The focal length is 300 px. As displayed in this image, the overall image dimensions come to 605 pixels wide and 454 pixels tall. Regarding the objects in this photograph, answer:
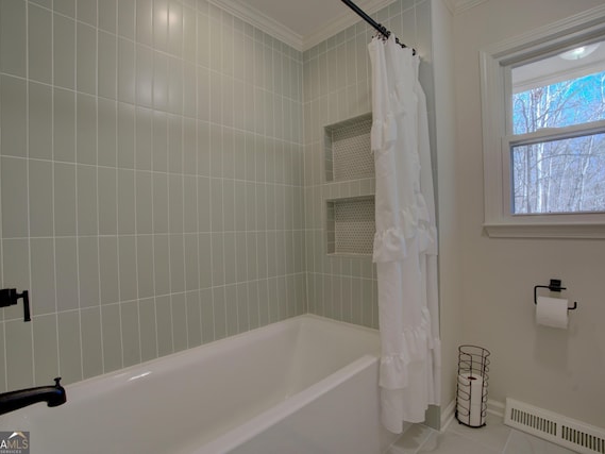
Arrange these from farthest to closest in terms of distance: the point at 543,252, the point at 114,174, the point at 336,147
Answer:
the point at 336,147 → the point at 543,252 → the point at 114,174

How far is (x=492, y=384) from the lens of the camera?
6.04 feet

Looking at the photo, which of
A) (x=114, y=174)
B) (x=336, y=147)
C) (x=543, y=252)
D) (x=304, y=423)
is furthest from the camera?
(x=336, y=147)

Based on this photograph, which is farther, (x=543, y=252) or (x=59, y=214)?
(x=543, y=252)

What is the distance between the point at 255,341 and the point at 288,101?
1.66 metres

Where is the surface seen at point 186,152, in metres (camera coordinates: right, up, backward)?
(-0.63, 0.40, -1.64)

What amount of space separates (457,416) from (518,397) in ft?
1.19

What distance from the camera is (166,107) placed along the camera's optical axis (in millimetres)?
1565

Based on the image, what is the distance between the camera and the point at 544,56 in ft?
5.59

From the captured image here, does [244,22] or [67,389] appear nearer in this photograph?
[67,389]

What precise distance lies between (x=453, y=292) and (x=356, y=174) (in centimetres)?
97

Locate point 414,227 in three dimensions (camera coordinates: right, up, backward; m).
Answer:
(0.54, 0.00, -1.47)

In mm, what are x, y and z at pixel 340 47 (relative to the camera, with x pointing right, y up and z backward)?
(263, 1235, -2082)

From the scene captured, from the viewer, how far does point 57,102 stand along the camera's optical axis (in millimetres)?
1260

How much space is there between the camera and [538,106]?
5.68ft

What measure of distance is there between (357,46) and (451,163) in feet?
3.20

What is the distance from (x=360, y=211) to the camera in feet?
6.91

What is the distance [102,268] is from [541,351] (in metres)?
2.29

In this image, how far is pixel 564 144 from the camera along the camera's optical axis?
1647 mm

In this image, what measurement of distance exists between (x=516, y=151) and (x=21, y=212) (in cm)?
246

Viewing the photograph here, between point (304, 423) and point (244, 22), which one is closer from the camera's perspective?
point (304, 423)

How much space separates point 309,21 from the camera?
6.82 feet

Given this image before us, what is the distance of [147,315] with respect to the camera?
4.91 ft
